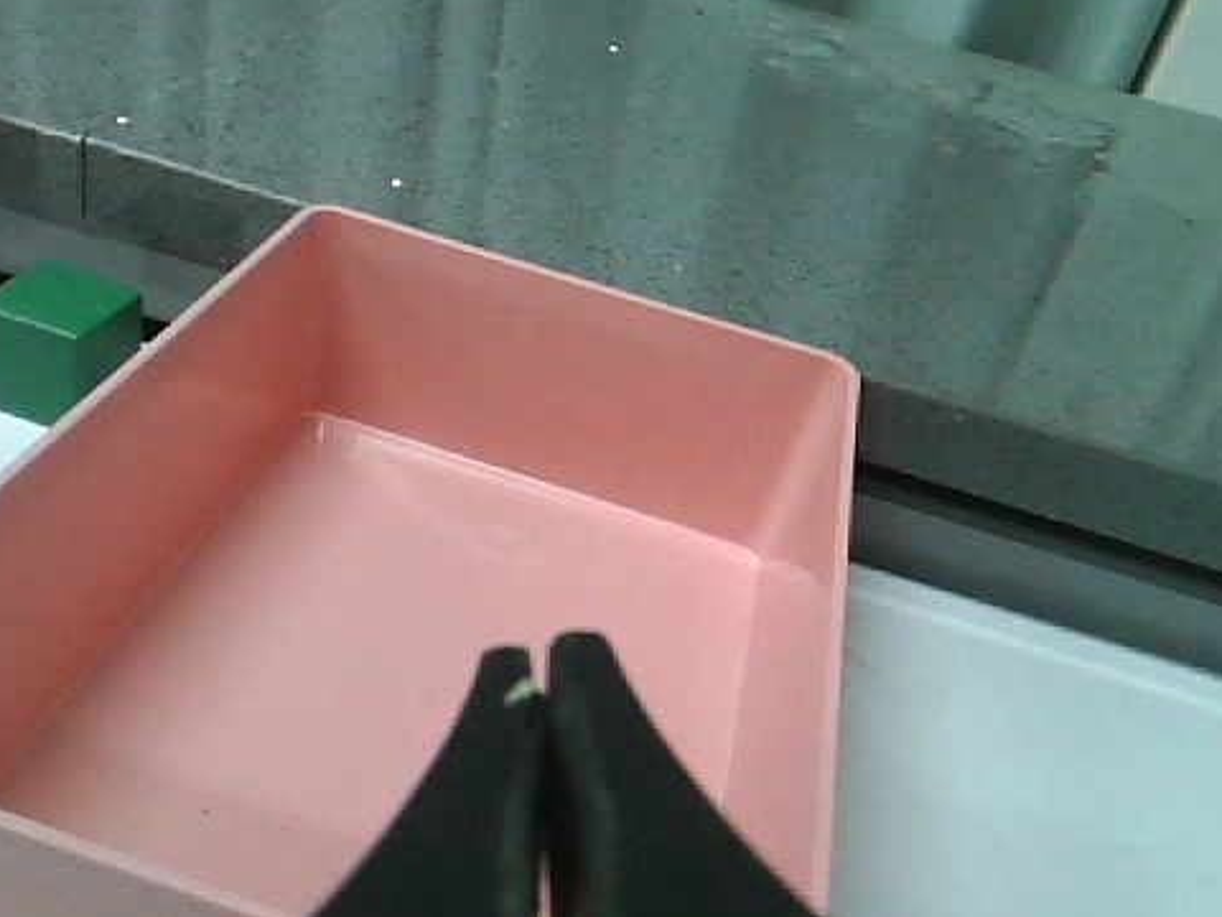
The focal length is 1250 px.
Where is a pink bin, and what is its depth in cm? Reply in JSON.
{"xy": [123, 717], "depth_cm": 40.4}
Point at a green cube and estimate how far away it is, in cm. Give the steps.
Location: (54, 327)
Endpoints: (26, 416), (75, 268)
Apparent size = √((75 - 26)² + (416 - 268)²) = 156 px
Actual size ≈ 6.6 cm
Distance = focal length × actual size / apparent size = 1250 × 6.6 / 156 = 52.9 cm
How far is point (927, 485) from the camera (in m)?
0.54
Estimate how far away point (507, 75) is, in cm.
74.8
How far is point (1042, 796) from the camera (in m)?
0.47
